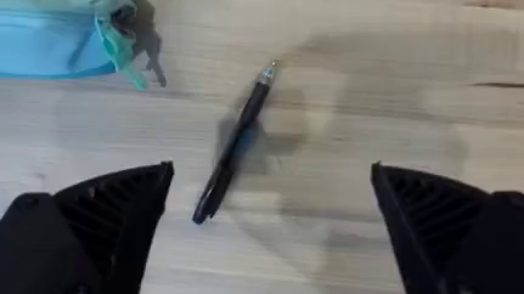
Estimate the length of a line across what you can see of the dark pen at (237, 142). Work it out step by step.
Actual size ≈ 14.7 cm
Edge pixels: (200, 223), (276, 62)
Size in pixels = √((276 − 200)² + (223 − 62)²) = 178 px
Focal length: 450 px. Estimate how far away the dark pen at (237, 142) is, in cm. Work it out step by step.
Depth = focal length × actual size / size in pixels = 450 × 14.7 / 178 = 37.2 cm
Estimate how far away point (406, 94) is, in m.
0.36
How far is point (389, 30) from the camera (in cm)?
35.0
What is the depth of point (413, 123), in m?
0.36
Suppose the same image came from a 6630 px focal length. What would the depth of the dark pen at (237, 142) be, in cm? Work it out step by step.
Depth = focal length × actual size / size in pixels = 6630 × 14.7 / 178 = 547.5 cm
